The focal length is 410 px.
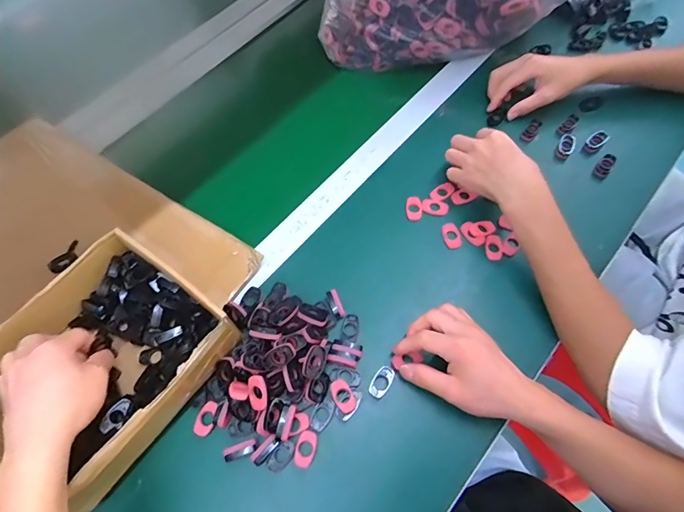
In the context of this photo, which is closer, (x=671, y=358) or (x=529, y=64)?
(x=671, y=358)

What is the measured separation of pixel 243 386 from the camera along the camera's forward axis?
1.320 ft

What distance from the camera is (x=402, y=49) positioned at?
0.611 m

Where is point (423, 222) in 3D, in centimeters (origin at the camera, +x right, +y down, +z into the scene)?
(10.2, -4.1, 51.2)

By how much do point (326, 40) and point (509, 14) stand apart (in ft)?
0.909

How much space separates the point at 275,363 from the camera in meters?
0.405

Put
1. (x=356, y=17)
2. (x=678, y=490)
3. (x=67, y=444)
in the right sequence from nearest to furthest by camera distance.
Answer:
(x=67, y=444)
(x=678, y=490)
(x=356, y=17)

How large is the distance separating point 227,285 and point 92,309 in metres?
0.143

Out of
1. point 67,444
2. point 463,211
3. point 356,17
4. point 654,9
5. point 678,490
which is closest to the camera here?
point 67,444

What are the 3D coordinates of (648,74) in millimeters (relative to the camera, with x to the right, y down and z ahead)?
(427, -254, 571)

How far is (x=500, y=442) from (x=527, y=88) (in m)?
0.500

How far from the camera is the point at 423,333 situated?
401 millimetres

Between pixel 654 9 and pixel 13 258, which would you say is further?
pixel 654 9

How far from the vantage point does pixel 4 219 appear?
528mm

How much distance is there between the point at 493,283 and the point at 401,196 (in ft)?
0.510

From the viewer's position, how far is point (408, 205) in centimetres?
52.1

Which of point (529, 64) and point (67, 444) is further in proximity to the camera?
point (529, 64)

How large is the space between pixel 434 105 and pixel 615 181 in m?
0.256

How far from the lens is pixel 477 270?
487mm

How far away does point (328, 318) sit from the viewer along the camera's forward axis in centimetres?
45.9

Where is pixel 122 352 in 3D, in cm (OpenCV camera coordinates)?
(-23.4, 10.3, 43.7)

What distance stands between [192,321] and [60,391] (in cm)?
13.0

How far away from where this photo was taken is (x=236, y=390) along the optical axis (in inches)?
15.68
